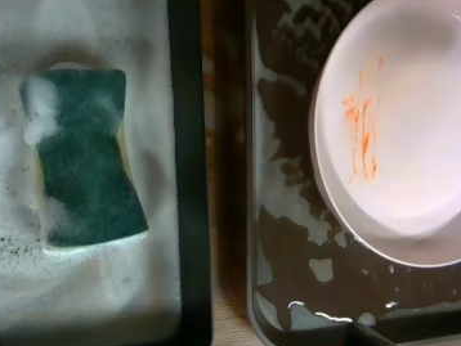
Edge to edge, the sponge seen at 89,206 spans 1.8 in.
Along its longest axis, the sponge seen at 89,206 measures 3.5 in.
